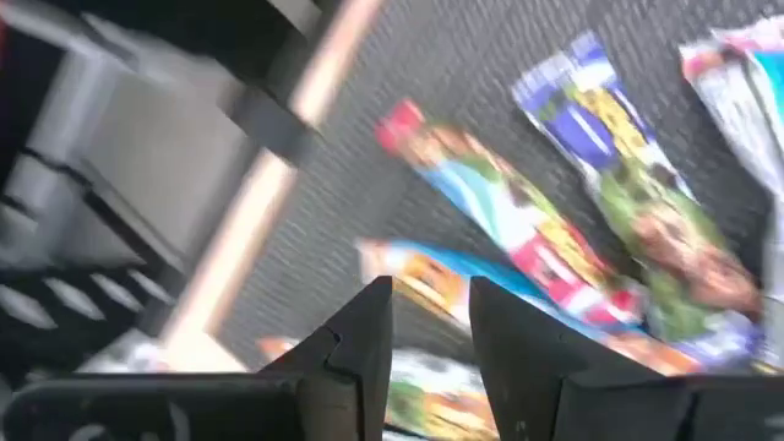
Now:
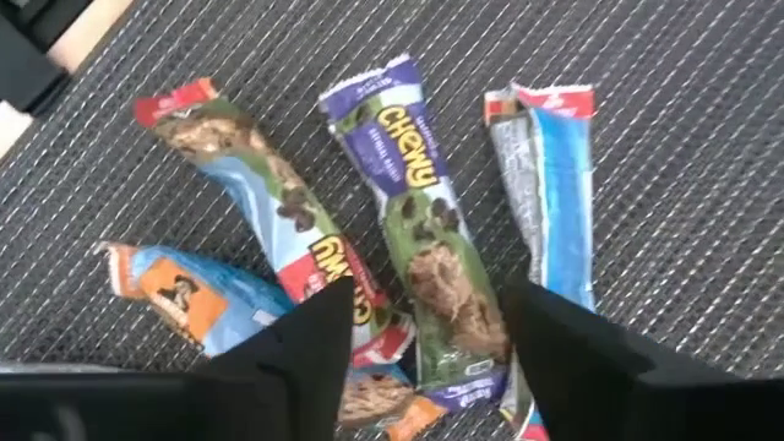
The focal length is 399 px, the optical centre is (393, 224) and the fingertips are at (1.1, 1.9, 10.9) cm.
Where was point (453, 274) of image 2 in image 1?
[685, 233]
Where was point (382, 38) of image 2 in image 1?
[562, 24]
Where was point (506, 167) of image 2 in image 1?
[723, 117]
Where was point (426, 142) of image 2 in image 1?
[630, 112]
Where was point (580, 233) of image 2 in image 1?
out of view
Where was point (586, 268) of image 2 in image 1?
out of view
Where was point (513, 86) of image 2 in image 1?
[714, 34]
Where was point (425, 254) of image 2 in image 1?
[649, 216]
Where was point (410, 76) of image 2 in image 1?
[597, 52]
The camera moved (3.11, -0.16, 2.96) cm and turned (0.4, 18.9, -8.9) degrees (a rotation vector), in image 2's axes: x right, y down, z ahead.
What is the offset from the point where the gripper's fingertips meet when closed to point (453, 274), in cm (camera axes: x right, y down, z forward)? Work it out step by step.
Same point in image 1: (685, 233)
Lens distortion: small
Corrected for the turn = (685, 233) rotated by (-0.4, -18.9, 8.9) degrees = (514, 263)
Shift in x = 514 − 453 = 61 px
Pixels from centre = 514 − 393 = 121 px
Depth = (focal length × move right − pixels from centre × move ahead) ÷ shift = (399 × 3.11 − 121 × 2.96) ÷ 61 = (1240.89 − 358.16) ÷ 61 = 882.73 ÷ 61 = 14.5 cm
Right of the camera = (x − centre x) × depth ÷ focal length = (453 − 393) × 14.5 ÷ 399 = 2.2 cm
Down from the camera = (y − centre y) × depth ÷ focal length = (274 − 224) × 14.5 ÷ 399 = 1.8 cm
Offset = (right, down, depth) − fingertips = (2.2, 1.8, 14.5) − (1.1, 1.9, 10.9) = (1.1, -0.1, 3.6) cm
Between the fingers? no
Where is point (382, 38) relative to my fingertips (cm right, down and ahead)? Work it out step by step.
Same point in image 1: (562, 24)
Lens distortion: small
Corrected for the turn = (562, 24) rotated by (-0.4, -18.9, 8.9) degrees = (447, 61)
Shift in x = 447 − 382 = 65 px
Pixels from centre = 447 − 393 = 54 px
Depth = (focal length × move right − pixels from centre × move ahead) ÷ shift = (399 × 3.11 − 54 × 2.96) ÷ 65 = (1240.89 − 159.84) ÷ 65 = 1081.05 ÷ 65 = 16.6 cm
Right of the camera = (x − centre x) × depth ÷ focal length = (382 − 393) × 16.6 ÷ 399 = -0.5 cm
Down from the camera = (y − centre y) × depth ÷ focal length = (38 − 224) × 16.6 ÷ 399 = -7.7 cm
Offset = (right, down, depth) − fingertips = (-0.5, -7.7, 16.6) − (1.1, 1.9, 10.9) = (-1.6, -9.6, 5.7) cm
Between the fingers? no
